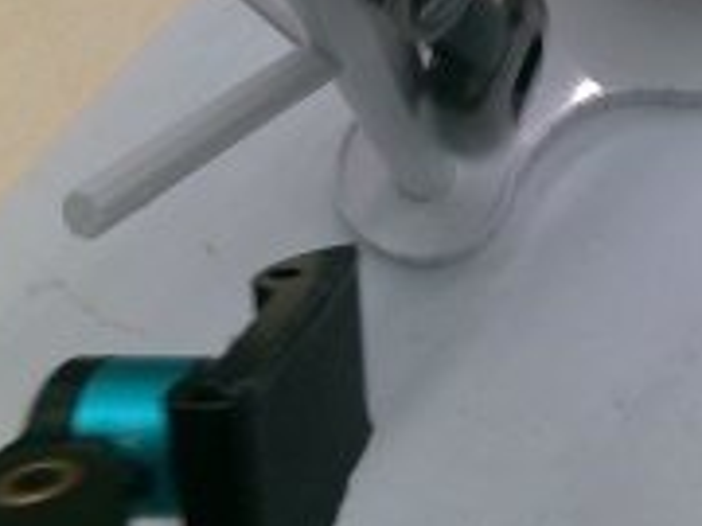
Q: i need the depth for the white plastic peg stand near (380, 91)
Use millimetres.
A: around 185 millimetres
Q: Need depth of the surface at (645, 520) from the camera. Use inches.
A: around 10.2 inches
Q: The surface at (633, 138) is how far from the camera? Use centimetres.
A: around 27.6 centimetres
